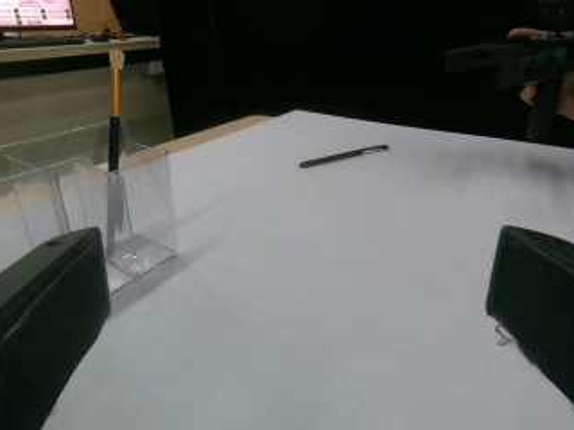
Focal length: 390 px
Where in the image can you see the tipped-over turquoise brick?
I'd need a view that shows the tipped-over turquoise brick, and this one doesn't.
For this image, determine the depth of the brush. Measure in cm.
28.3 cm.
